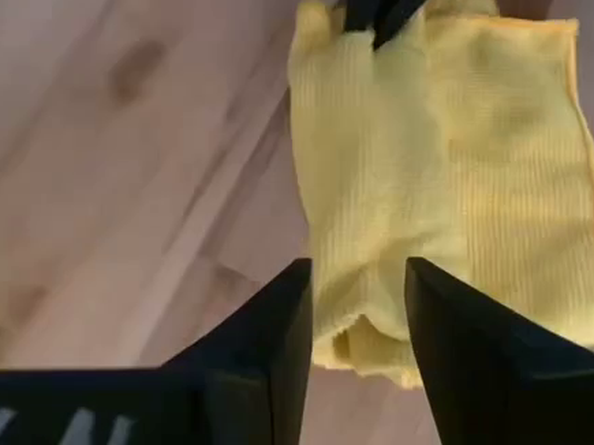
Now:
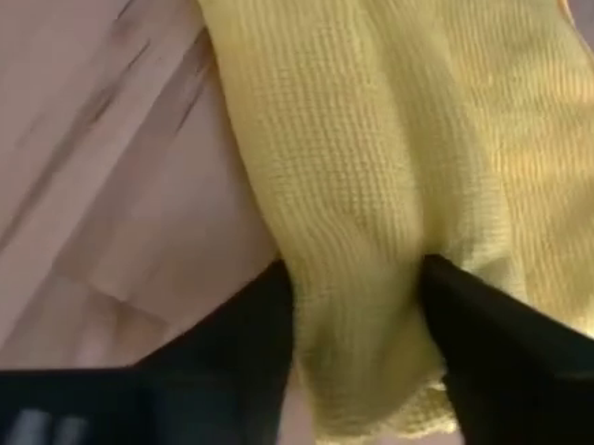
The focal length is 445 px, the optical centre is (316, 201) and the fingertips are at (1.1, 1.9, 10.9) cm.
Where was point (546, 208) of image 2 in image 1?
[526, 238]
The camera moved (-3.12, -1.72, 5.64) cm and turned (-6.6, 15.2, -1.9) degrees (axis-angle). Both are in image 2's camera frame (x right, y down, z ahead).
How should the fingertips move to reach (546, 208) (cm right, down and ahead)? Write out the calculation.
In image 1: (526, 238)
Lens distortion: small
Corrected for the turn = (526, 238) rotated by (6.6, -15.2, 1.9) degrees = (394, 190)
Parallax in x = 394 − 546 = -152 px
Pixels from centre = 394 − 316 = 78 px
Depth = (focal length × move right − pixels from centre × move ahead) / parallax = (445 × (-3.12) − 78 × 5.64) / (-152) = (-1388.4 − 439.92) / (-152) = -1828.32 / (-152) = 12.0 cm
Right of the camera = (x − centre x) × depth / focal length = (546 − 316) × 12.0 / 445 = 6.2 cm
Down from the camera = (y − centre y) × depth / focal length = (208 − 201) × 12.0 / 445 = 0.2 cm
From the fingertips = (right, down, depth) − fingertips = (6.2, 0.2, 12.0) − (1.1, 1.9, 10.9) = (5.1, -1.7, 1.1) cm
Is that point where the fingertips would close? no
